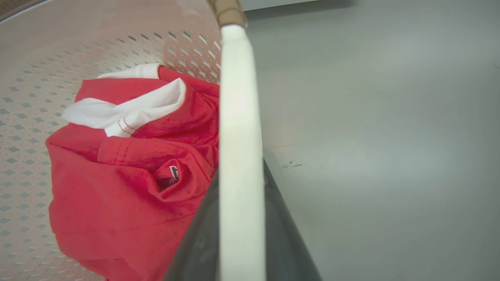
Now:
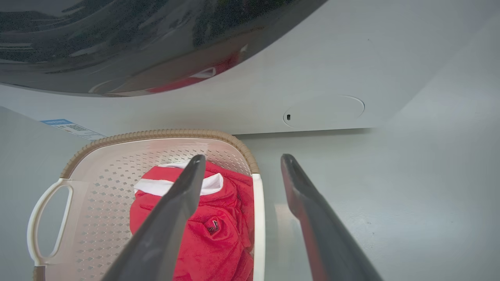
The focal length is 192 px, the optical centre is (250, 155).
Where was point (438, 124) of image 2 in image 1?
out of view
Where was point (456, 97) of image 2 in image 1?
out of view
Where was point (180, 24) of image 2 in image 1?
out of view
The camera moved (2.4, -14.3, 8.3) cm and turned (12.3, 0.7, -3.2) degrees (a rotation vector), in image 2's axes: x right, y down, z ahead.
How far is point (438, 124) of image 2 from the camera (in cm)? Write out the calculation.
Same point in image 1: out of view, so can't triangulate
Estimated depth: about 29.7 cm
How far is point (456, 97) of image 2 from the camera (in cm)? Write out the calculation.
Same point in image 1: out of view, so can't triangulate
Estimated depth: about 30.4 cm
